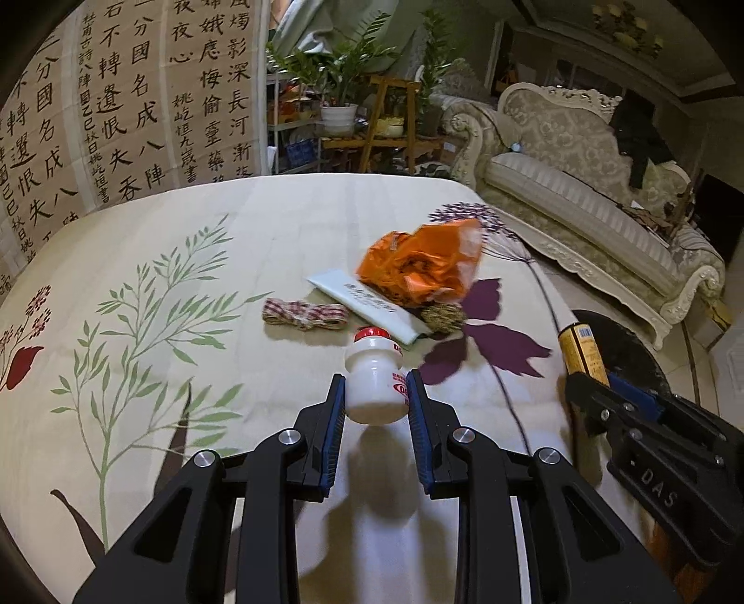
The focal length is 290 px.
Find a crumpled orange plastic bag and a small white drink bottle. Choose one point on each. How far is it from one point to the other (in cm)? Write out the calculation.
Crumpled orange plastic bag: at (421, 265), depth ≈ 17.8 cm
Small white drink bottle: at (375, 384), depth ≈ 10.5 cm
Offset in the image plane ≈ 6.4 cm
Depth offset = 17.8 - 10.5 = 7.3 cm
Straight-line distance = √(offset in the image plane² + depth offset²) = √(6.4² + 7.3²) = 9.7 cm
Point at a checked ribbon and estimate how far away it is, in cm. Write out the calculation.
Location: (305, 314)
Edge pixels: (303, 330), (306, 301)
Size in the image = √((306 - 303)² + (330 - 301)²) = 29 px
Actual size ≈ 1.9 cm
Depth = focal length × actual size / size in the image = 290 × 1.9 / 29 = 19.0 cm
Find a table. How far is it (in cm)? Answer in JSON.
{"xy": [261, 195], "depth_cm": 30.7}
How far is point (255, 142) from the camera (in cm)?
79.9
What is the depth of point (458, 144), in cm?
137.8
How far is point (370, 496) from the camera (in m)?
0.115
